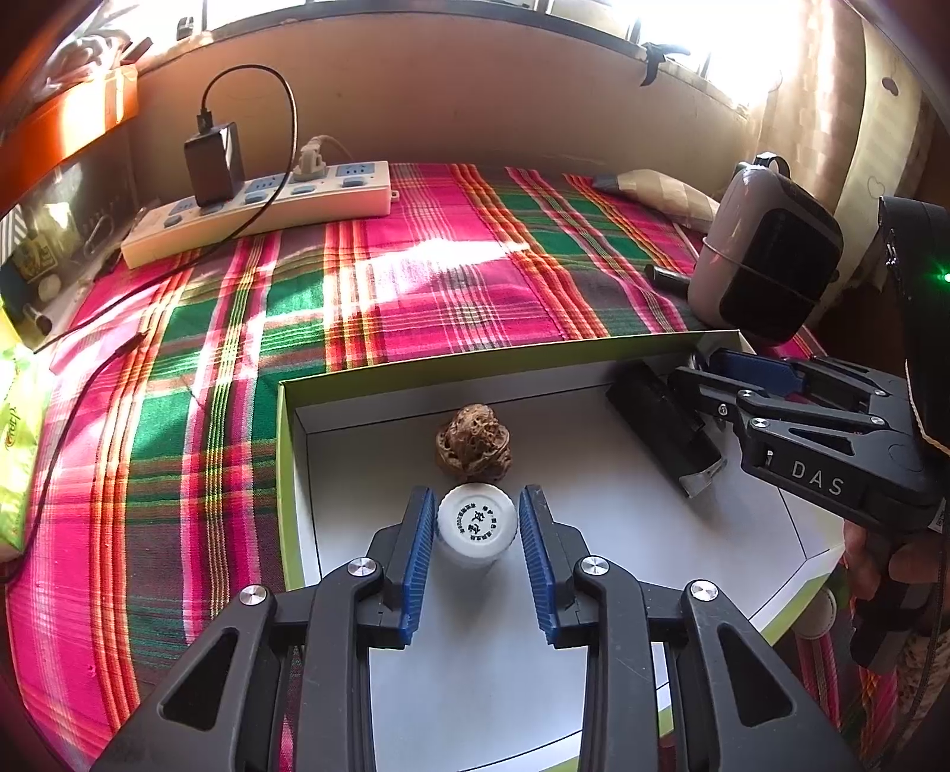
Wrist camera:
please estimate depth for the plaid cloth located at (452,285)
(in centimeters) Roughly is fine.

21 centimeters.

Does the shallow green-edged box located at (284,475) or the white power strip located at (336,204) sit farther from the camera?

The white power strip.

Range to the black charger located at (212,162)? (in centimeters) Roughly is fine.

18 centimeters.

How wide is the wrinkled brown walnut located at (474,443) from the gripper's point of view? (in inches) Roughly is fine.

1 inch.

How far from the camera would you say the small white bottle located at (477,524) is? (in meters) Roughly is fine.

0.11 meters.

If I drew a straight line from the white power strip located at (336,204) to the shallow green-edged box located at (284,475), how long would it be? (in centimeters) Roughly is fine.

23 centimeters.

